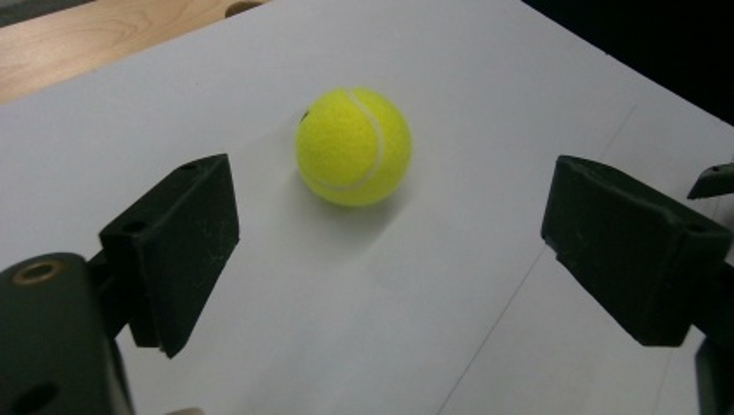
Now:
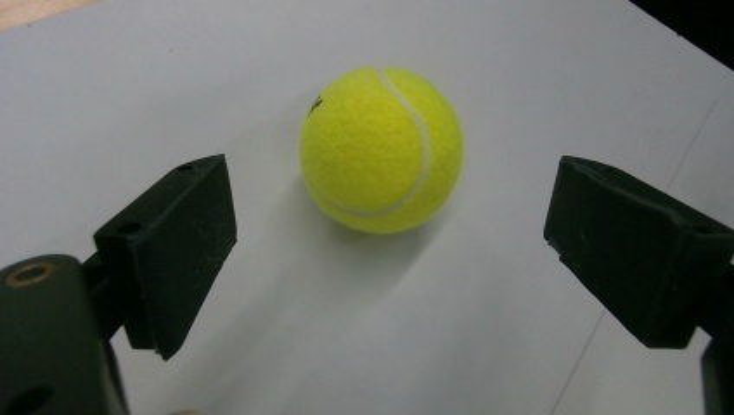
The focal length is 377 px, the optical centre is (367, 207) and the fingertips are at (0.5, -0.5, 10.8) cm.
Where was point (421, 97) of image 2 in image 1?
[376, 106]
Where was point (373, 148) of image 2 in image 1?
[343, 140]
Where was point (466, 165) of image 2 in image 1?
[416, 154]
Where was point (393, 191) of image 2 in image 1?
[359, 169]
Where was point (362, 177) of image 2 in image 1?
[337, 160]
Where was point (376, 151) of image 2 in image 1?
[345, 142]
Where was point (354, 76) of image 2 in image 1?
[329, 94]
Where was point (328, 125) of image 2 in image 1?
[313, 127]
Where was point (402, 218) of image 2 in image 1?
[368, 191]
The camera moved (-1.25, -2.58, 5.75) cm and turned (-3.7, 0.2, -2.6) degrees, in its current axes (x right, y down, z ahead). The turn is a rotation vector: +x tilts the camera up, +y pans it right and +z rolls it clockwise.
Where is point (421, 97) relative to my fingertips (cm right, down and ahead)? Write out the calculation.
In image 1: (376, 106)
Lens distortion: small
Corrected for the turn = (376, 106) rotated by (3.7, -0.2, 2.6) degrees = (380, 80)
Disparity in x = 380 - 421 = -41 px
Pixels from centre = 380 - 367 = 13 px
Depth = (focal length · move right - pixels from centre · move ahead) / disparity = (377 · (-1.25) - 13 · 5.75) / (-41) = (-471.25 - 74.75) / (-41) = -546 / (-41) = 13.3 cm
Right of the camera = (x - centre x) · depth / focal length = (421 - 367) · 13.3 / 377 = 1.9 cm
Down from the camera = (y - centre y) · depth / focal length = (97 - 207) · 13.3 / 377 = -3.9 cm
Offset = (right, down, depth) - fingertips = (1.9, -3.9, 13.3) - (0.5, -0.5, 10.8) = (1.4, -3.4, 2.5) cm
Would closing now pinch that exact spot? no
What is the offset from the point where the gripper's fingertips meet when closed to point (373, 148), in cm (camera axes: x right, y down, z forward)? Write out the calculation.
In image 1: (343, 140)
Lens distortion: small
Corrected for the turn = (343, 140) rotated by (3.7, -0.2, 2.6) degrees = (345, 113)
Disparity in y = 113 - 148 = -35 px
Pixels from centre = 113 - 207 = -94 px
Depth = (focal length · move down - pixels from centre · move ahead) / disparity = (377 · (-2.58) - (-94) · 5.75) / (-35) = (-972.66 - (-540.5)) / (-35) = -432.16 / (-35) = 12.3 cm
Right of the camera = (x - centre x) · depth / focal length = (373 - 367) · 12.3 / 377 = 0.2 cm
Down from the camera = (y - centre y) · depth / focal length = (148 - 207) · 12.3 / 377 = -1.9 cm
Offset = (right, down, depth) - fingertips = (0.2, -1.9, 12.3) - (0.5, -0.5, 10.8) = (-0.3, -1.4, 1.5) cm
Would closing now pinch that exact spot? no
